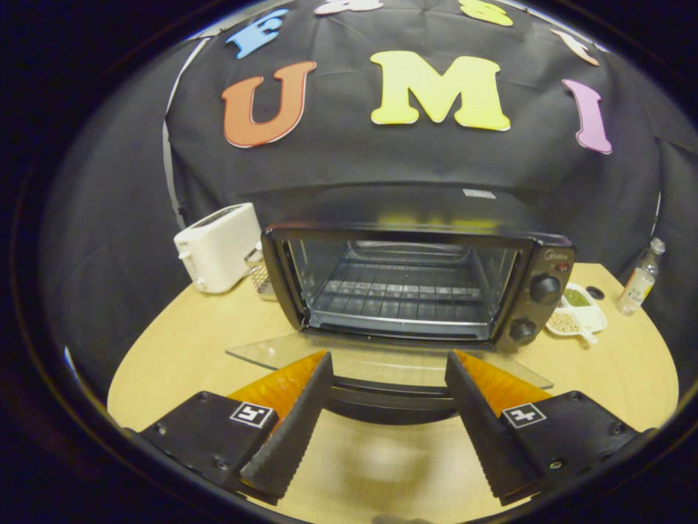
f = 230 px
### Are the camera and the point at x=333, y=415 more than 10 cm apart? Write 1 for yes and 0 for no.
1

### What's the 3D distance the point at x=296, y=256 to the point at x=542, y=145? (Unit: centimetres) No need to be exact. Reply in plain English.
About 67 cm.

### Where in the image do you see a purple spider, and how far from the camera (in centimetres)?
I'd need a view that shows the purple spider, and this one doesn't.

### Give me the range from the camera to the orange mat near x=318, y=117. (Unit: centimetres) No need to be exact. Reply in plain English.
There isn't an orange mat in this view.

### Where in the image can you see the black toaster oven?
x=415, y=284

